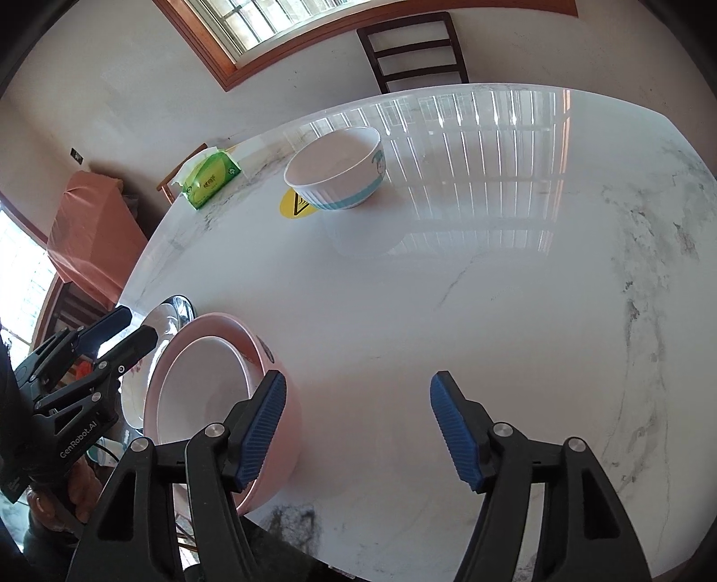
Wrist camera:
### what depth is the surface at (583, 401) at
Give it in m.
0.129 m

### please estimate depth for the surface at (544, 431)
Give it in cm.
13.3 cm

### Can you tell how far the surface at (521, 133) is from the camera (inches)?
10.2 in

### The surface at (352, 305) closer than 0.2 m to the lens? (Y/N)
N

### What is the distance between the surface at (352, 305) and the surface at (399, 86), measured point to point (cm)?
103.0 cm

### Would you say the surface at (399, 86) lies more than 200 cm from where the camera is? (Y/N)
N

